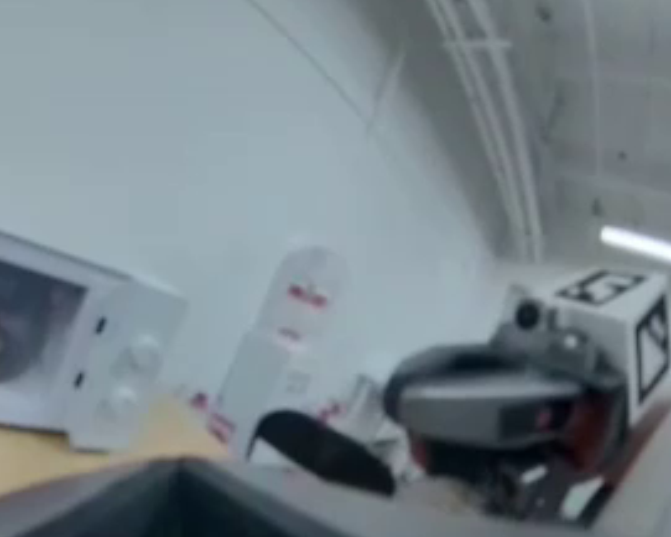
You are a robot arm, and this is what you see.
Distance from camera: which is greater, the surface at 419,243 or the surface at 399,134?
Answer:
The surface at 419,243.
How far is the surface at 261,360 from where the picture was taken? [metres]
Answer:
1.59 m.
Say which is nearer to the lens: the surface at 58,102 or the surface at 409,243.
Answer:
The surface at 58,102.
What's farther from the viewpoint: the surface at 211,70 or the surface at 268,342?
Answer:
The surface at 268,342.
